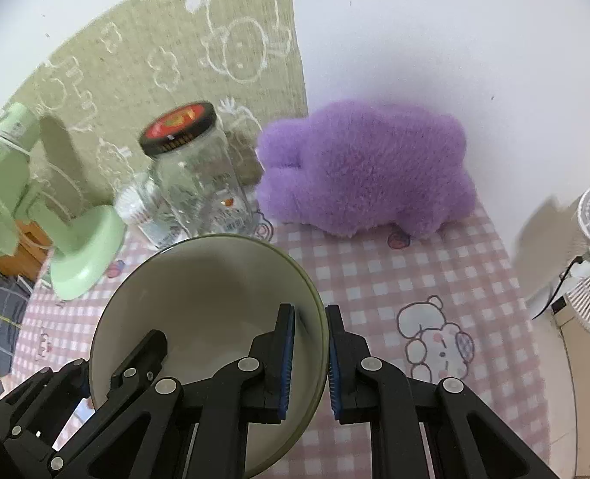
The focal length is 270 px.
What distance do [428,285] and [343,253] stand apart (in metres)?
0.087

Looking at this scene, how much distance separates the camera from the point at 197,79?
0.235 metres

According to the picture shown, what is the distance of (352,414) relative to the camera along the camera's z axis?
0.210ft

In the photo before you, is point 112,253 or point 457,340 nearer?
point 457,340

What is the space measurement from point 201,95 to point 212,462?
12.12 inches

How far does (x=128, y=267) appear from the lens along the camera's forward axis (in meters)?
0.287

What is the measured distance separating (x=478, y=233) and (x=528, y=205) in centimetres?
25.5

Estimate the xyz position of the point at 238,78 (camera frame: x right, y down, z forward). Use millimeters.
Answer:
(-60, -169, 237)

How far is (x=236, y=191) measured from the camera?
244 mm

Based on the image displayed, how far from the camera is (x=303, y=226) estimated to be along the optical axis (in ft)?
0.922

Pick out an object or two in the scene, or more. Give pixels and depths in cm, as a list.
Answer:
- purple plush toy (364, 165): 21.4 cm

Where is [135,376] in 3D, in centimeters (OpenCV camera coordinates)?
(-7.5, 6.3, 9.5)

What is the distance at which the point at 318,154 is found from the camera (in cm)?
23.3

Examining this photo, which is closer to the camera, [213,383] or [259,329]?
[213,383]

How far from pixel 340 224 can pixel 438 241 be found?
105mm

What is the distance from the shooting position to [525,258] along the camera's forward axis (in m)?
0.470

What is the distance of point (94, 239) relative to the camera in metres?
0.303

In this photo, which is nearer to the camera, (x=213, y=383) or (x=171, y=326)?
(x=213, y=383)
